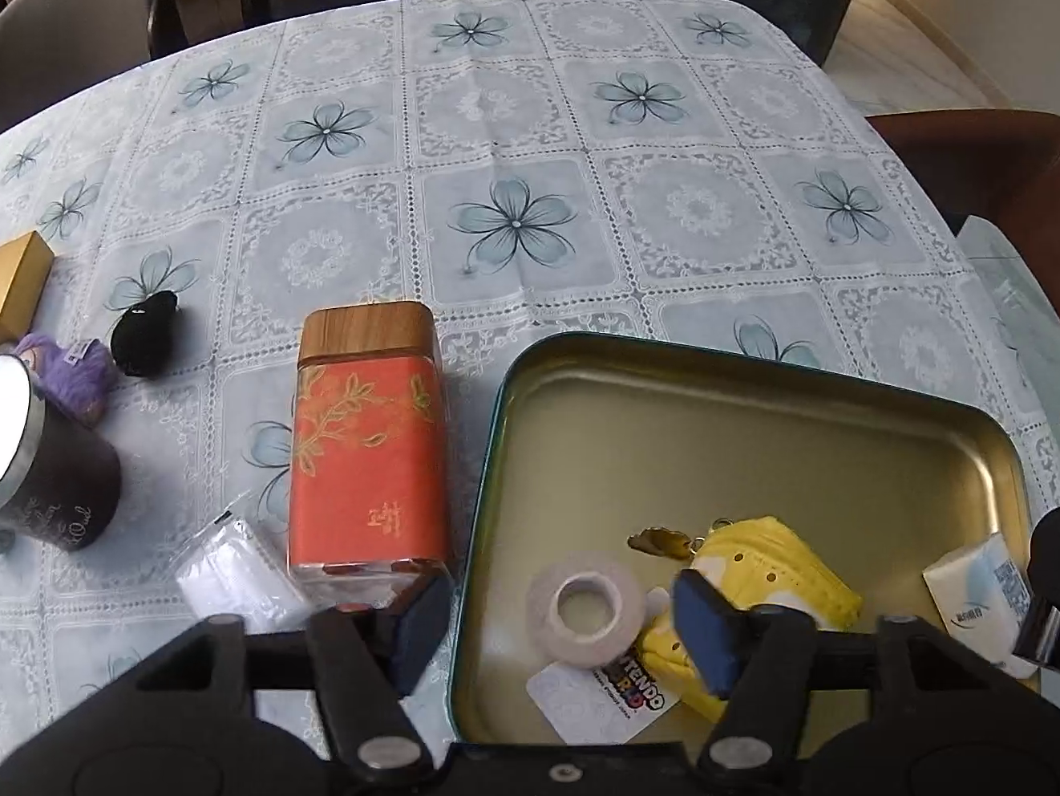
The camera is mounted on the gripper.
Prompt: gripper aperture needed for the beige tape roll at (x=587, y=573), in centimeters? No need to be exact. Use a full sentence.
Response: The true width of the beige tape roll at (x=587, y=573) is 5cm.

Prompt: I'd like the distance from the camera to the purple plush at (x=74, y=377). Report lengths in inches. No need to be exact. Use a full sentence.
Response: The z-distance from the camera to the purple plush at (x=74, y=377) is 10in.

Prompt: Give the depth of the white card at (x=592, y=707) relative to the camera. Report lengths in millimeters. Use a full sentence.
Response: The white card at (x=592, y=707) appears at a camera distance of 246mm.

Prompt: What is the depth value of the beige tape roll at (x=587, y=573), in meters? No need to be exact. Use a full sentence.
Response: Looking through the camera, the beige tape roll at (x=587, y=573) is about 0.25m away.

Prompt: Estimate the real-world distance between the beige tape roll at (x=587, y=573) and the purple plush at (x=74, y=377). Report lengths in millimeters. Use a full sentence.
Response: The straight-line distance between the beige tape roll at (x=587, y=573) and the purple plush at (x=74, y=377) is 309mm.

